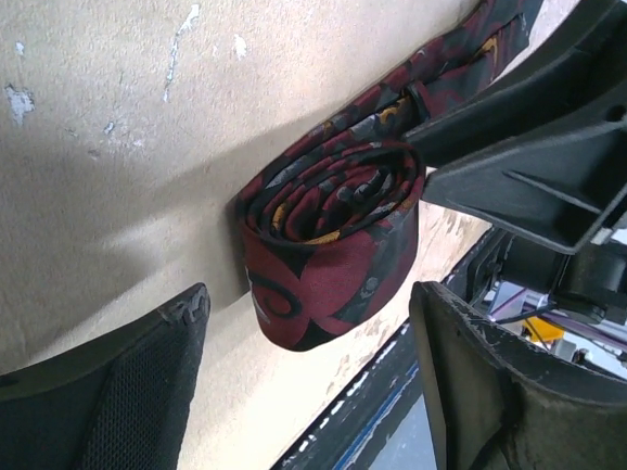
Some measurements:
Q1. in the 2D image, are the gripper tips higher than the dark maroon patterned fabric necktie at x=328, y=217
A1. no

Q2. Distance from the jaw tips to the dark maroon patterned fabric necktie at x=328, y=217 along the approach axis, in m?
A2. 0.039

